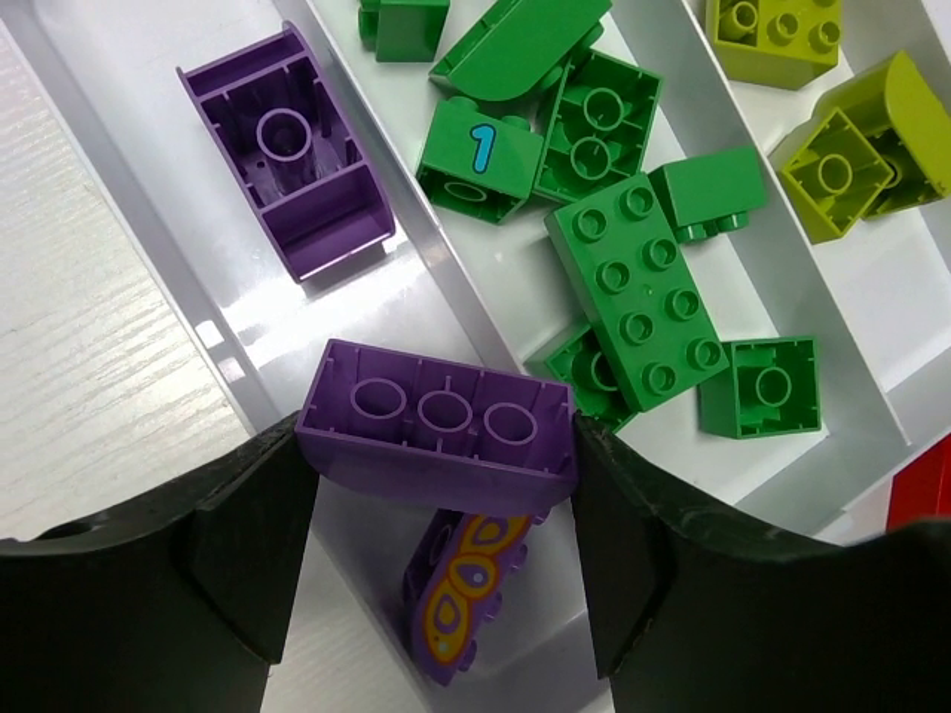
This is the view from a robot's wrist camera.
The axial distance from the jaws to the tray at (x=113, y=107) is 8.7 cm.
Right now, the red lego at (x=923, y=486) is 19.4 cm from the gripper tips.
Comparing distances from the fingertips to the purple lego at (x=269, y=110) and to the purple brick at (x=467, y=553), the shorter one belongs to the purple brick.
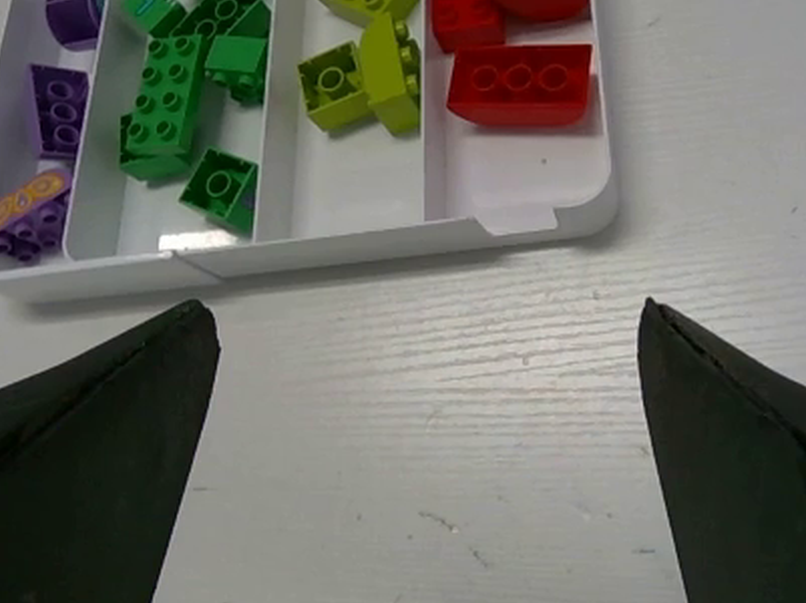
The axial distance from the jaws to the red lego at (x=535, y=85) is 19.3 cm.
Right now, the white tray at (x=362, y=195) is 24.0 cm from the gripper tips.
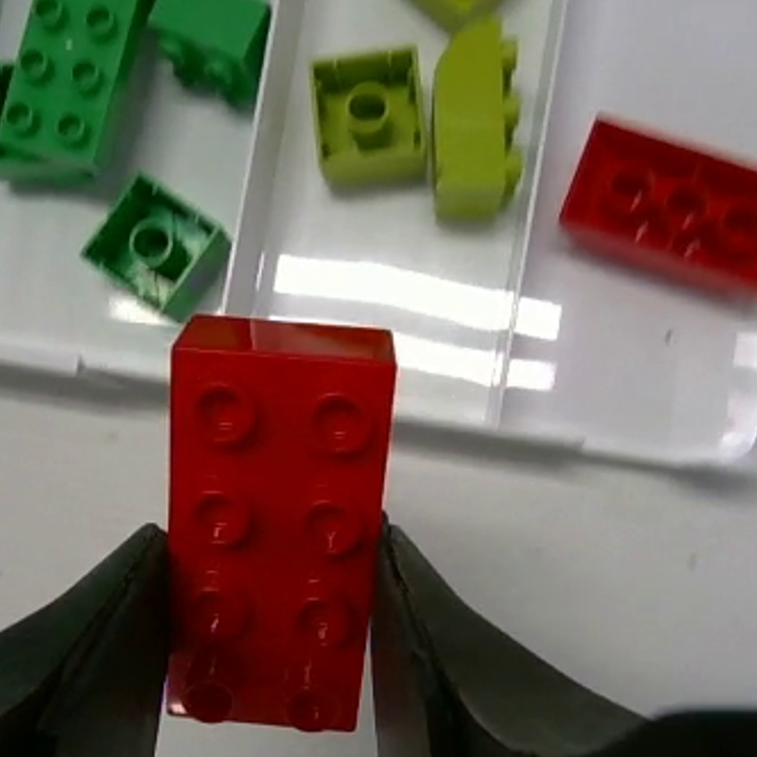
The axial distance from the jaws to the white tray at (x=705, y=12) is 19.0 cm.
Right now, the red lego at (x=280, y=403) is 3.1 cm from the gripper tips.
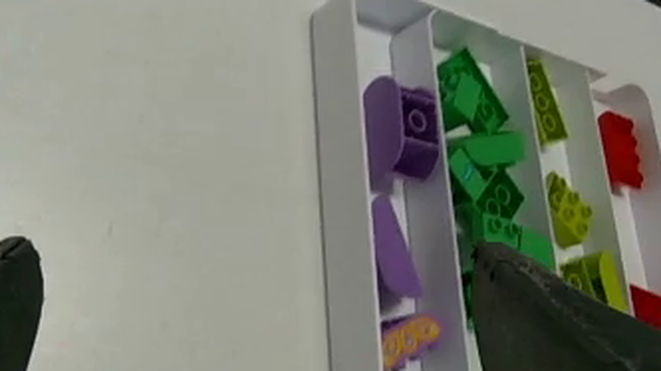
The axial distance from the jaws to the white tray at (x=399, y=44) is 31.9 cm.
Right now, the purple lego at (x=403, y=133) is 33.4 cm from the gripper tips.
